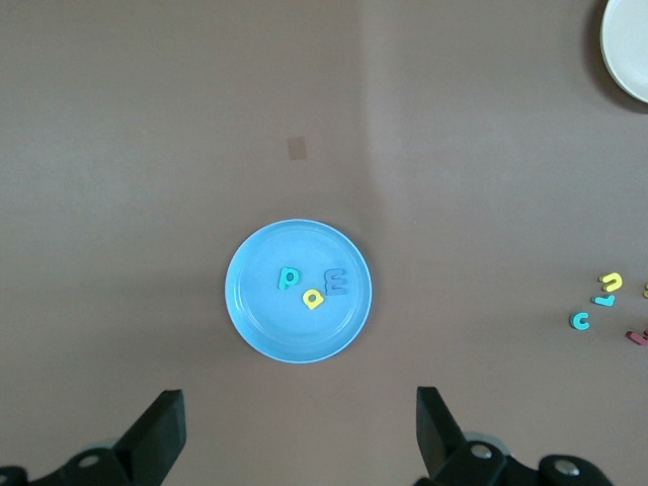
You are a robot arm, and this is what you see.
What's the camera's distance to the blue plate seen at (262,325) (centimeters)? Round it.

55

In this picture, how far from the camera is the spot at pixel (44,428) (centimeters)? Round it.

58

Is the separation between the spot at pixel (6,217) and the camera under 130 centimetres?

yes

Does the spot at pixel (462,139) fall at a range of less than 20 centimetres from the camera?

no

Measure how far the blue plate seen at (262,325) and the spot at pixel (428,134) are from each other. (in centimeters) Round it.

35

